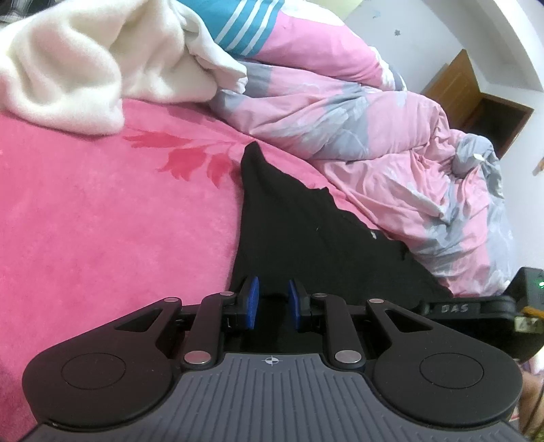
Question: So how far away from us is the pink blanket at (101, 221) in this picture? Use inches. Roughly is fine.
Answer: 5 in

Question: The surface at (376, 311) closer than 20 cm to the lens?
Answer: Yes

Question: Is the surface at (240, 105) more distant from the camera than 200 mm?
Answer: Yes

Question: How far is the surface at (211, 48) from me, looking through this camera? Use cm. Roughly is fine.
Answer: 24 cm

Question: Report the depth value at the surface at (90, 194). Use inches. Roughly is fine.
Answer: 5 in

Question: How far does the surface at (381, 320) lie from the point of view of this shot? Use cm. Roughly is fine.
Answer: 8 cm

